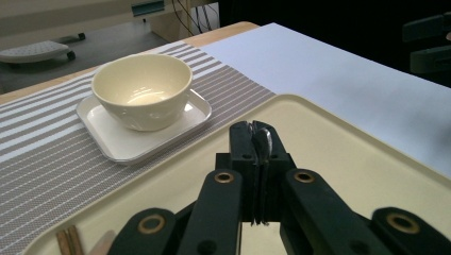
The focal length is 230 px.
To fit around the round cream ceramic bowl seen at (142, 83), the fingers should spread 0.11 meters.
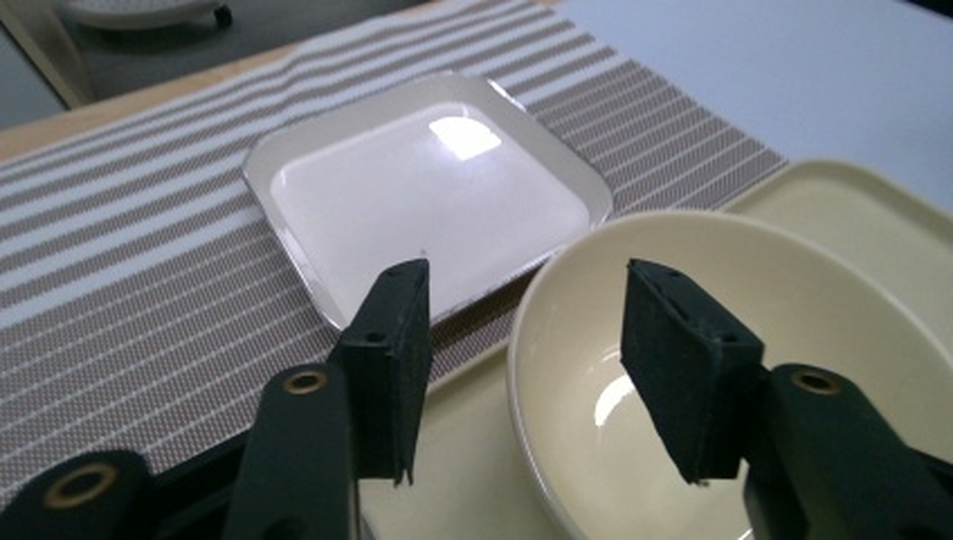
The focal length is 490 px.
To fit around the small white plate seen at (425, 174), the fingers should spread 0.15 meters.
